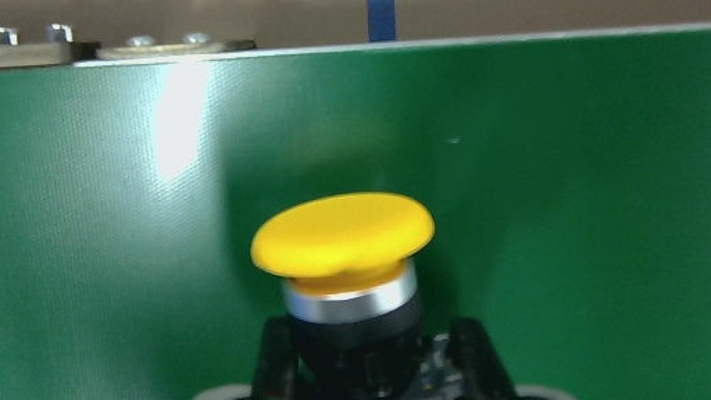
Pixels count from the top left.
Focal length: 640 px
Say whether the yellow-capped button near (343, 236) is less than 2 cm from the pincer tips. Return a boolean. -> false
